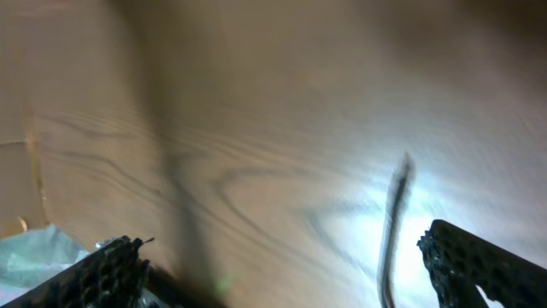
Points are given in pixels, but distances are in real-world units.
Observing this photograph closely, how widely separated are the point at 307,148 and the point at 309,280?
121 mm

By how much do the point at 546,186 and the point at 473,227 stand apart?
0.043 metres

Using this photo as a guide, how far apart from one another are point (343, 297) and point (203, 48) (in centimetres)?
26.3

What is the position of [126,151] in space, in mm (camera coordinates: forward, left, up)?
(410, 210, 3)

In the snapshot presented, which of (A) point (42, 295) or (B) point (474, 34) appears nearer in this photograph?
(A) point (42, 295)

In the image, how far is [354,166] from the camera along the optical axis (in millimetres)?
216

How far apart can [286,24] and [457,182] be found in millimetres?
166

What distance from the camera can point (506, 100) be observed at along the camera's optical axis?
0.517 feet

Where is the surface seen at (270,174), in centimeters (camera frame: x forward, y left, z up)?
(26.4, 0.2, -1.8)

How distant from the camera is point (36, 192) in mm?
673

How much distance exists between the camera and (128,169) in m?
0.416

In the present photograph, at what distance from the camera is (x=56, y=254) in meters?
0.736

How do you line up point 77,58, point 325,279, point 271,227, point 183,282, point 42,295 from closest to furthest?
point 42,295 < point 325,279 < point 271,227 < point 183,282 < point 77,58

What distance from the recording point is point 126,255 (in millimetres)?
92

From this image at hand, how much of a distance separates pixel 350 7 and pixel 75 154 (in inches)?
21.15

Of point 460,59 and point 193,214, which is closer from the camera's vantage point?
point 460,59

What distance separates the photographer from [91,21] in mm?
405

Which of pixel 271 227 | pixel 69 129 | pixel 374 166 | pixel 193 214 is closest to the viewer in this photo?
pixel 374 166

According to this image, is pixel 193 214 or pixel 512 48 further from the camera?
pixel 193 214

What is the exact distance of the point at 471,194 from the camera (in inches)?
6.92

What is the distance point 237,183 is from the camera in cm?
29.2

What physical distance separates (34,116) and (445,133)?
768mm

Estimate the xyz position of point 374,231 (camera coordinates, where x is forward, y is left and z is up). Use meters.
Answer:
(0.217, -0.075, -0.058)
